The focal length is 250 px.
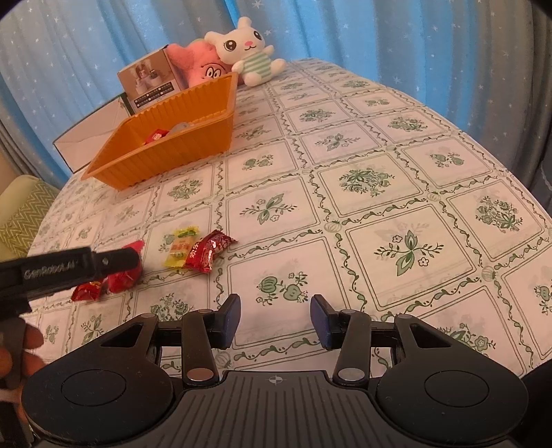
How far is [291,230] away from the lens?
8.75 inches

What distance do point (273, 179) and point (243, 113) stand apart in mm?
227

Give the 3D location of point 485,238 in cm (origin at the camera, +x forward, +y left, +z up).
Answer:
(15.8, -17.1, 0.0)

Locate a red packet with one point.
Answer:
(124, 275)

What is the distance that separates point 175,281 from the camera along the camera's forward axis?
0.221 m

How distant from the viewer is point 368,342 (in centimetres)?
7.1

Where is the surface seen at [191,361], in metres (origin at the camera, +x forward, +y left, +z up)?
(0.062, 0.023, -0.034)

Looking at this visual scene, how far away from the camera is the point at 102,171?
1.031ft

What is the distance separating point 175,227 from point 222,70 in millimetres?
466

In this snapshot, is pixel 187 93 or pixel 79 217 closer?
pixel 79 217

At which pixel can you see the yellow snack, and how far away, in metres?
(181, 249), 0.229 metres

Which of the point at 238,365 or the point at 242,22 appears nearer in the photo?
the point at 238,365

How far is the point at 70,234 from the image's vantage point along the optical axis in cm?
35.2

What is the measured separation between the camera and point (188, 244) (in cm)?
23.1

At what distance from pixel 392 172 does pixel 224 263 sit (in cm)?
18.4

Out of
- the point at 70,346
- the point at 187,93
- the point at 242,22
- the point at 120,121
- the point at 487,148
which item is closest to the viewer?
the point at 70,346

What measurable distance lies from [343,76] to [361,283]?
0.451m

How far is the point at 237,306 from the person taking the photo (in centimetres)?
12.2

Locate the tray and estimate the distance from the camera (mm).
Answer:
[165, 148], 318 mm

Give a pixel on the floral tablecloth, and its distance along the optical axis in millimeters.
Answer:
(379, 207), 211 millimeters

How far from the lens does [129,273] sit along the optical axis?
0.219 m
